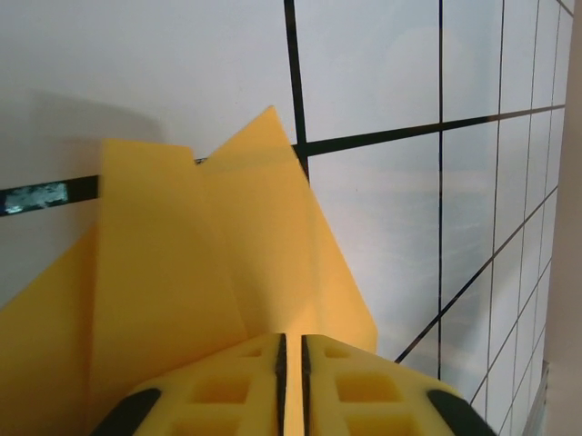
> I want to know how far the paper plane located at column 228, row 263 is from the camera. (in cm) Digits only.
8.6
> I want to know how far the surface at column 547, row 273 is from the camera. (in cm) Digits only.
47.8
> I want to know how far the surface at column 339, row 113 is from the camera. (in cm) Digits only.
11.3
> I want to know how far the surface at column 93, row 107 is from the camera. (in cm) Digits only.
6.2
